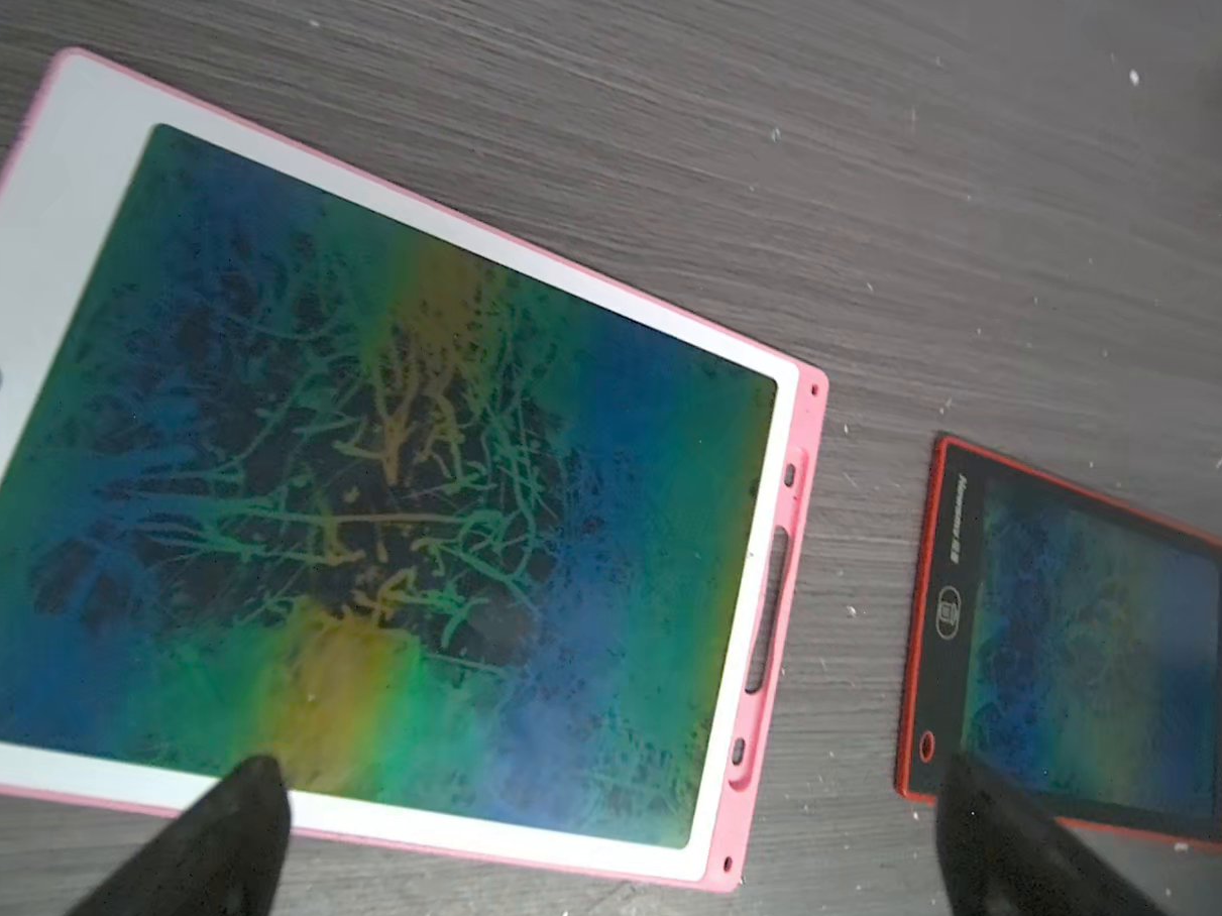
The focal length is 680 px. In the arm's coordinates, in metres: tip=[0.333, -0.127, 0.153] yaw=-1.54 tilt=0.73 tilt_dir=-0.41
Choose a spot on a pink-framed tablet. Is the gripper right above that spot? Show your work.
Pink-framed tablet: at (314, 483)
Spot straight below the gripper: (440, 659)
Offset right in the picture ≈ -0.041 m
Offset up in the picture ≈ 0.052 m
Picture right, in the arm's axes = (cos(yaw), sin(yaw)) = (cos(-1.54), sin(-1.54)) = (0.031, -1.000)
Picture up, in the arm's axes = (-sin(yaw), cos(yaw)) = (1.000, 0.031)
Move = offset right × picture right + offset up × picture up = -0.041 × (0.031, -1.000) + 0.052 × (1.000, 0.031) = (0.051, 0.043) m
New position = tip + move = (0.333, -0.127) + (0.051, 0.043) = (0.384, -0.084) m
Length of the move = √(0.051² + 0.043²) = 0.067 m
Lined up (within 0.02 m)? 0.067 ≥ 0.02, so no
